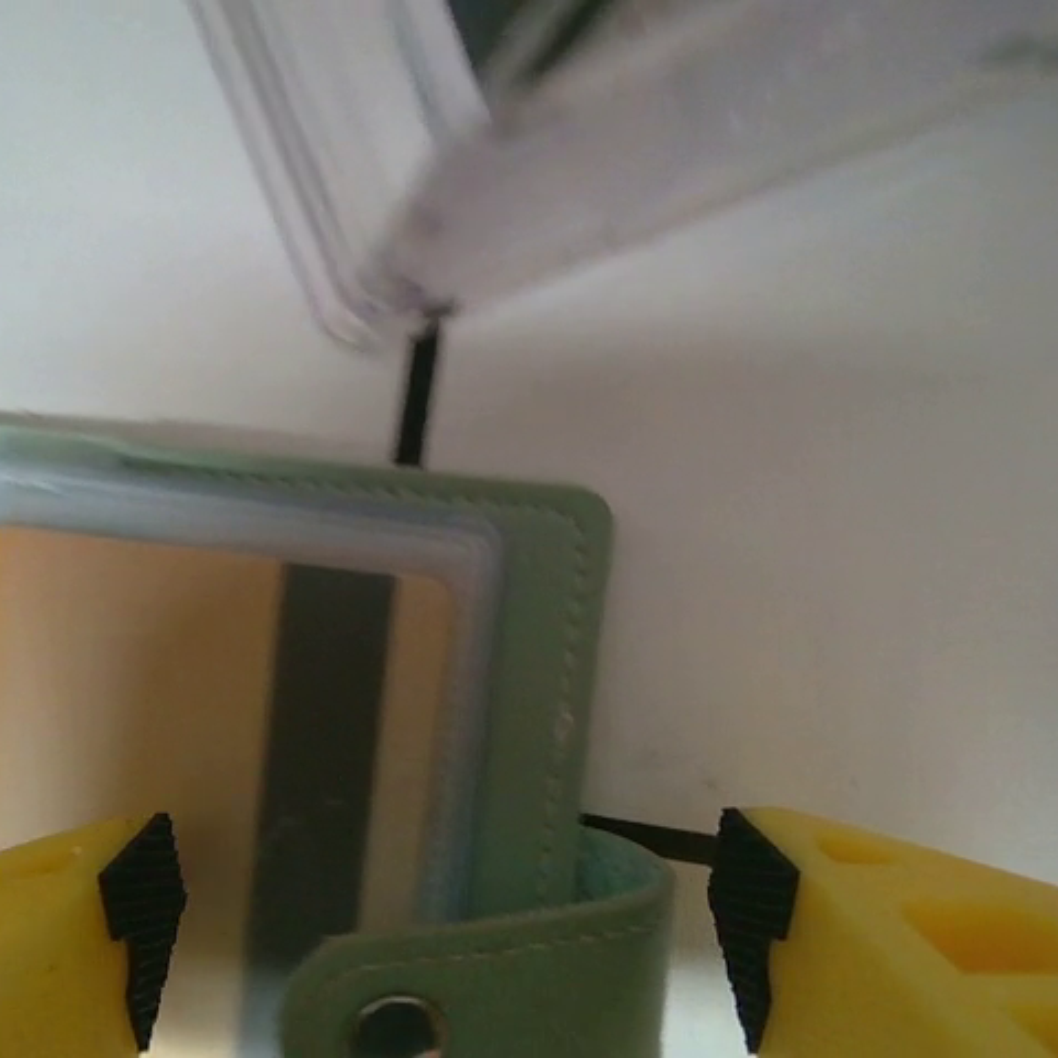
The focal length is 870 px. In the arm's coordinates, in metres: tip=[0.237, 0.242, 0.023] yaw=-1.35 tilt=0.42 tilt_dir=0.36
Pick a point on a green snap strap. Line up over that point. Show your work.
Green snap strap: at (481, 979)
Going straight down, the gripper lands at: (447, 833)
Gap right in the picture ≈ 0.005 m
Gap up in the picture ≈ -0.010 m
Picture right, in the arm's axes = (cos(yaw), sin(yaw)) = (cos(-1.35), sin(-1.35)) = (0.219, -0.976)
Picture up, in the arm's axes = (-sin(yaw), cos(yaw)) = (0.976, 0.219)
Move = gap right × picture right + gap up × picture up = 0.005 × (0.219, -0.976) + (-0.010) × (0.976, 0.219) = (-0.009, -0.007) m
Target = tip + move = (0.237, 0.242) + (-0.009, -0.007) = (0.228, 0.235) m
Distance to move = √((-0.009)² + (-0.007)²) = 0.011 m
Lined up already (within 0.02 m)? 0.011 < 0.02, so yes
